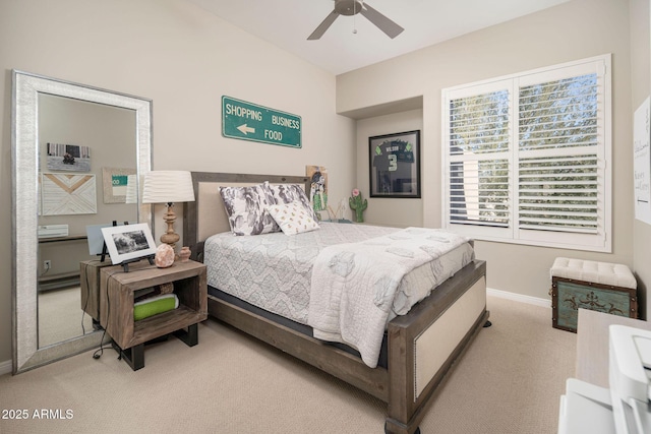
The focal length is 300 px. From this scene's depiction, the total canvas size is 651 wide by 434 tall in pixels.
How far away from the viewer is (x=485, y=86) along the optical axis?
331 centimetres

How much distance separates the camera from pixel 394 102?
408 cm

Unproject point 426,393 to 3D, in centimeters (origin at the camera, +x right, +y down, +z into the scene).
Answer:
(52, 91, 156)

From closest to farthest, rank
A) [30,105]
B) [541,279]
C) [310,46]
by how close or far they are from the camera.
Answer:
[30,105] < [541,279] < [310,46]

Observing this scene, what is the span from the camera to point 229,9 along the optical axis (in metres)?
2.95

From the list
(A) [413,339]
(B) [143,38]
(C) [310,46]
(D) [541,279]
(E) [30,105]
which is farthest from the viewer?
(C) [310,46]

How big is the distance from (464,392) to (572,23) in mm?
3350

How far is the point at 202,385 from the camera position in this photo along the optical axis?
5.96 feet

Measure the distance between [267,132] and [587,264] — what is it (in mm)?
3447

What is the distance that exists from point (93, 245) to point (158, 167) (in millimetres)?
824

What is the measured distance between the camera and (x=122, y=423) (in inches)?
59.5

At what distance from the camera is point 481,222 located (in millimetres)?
3414

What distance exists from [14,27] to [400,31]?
105 inches

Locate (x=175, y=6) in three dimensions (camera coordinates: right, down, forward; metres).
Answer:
(-1.36, -1.91, 2.75)

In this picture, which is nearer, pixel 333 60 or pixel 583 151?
pixel 583 151

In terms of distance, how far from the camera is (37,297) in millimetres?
2023

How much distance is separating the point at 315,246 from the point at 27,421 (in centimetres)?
177

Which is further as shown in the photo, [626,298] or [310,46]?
[310,46]

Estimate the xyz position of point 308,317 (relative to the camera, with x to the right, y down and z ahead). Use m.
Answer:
(-0.10, 0.59, 1.77)

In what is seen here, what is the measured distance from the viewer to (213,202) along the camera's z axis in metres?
2.94

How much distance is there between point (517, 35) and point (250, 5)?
2679 mm

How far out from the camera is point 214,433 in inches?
57.1

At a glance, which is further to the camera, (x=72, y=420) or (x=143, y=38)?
(x=143, y=38)
